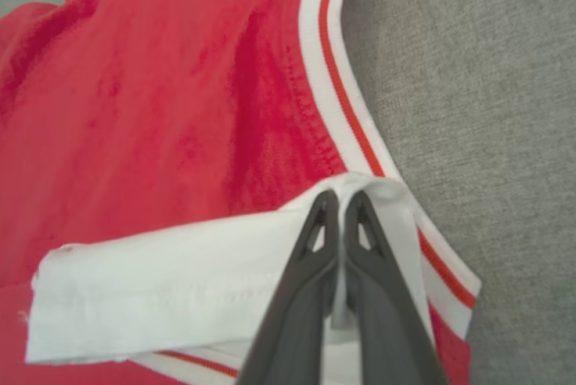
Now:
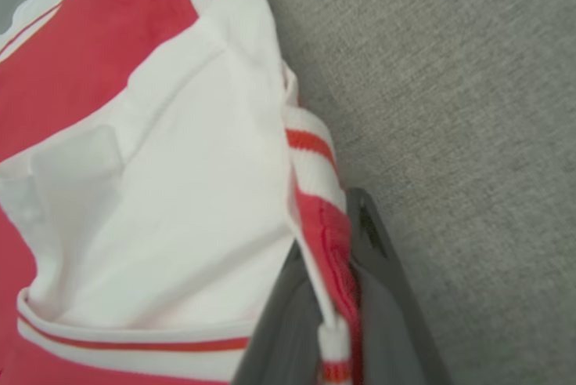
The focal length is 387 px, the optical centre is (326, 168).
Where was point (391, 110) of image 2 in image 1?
out of view
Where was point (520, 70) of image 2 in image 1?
out of view
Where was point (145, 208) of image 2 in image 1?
hidden
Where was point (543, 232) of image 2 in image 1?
out of view
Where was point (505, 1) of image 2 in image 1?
out of view
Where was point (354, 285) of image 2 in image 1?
on the gripper
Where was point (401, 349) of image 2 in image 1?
on the gripper
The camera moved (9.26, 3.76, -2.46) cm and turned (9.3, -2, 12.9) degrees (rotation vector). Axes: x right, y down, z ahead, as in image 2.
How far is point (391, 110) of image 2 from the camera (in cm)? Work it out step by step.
Same point in image 1: out of view, so can't triangulate
Depth by eye: about 10.2 cm
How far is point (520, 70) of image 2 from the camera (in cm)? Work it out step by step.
Same point in image 1: out of view, so can't triangulate
Depth by eye: about 8.8 cm
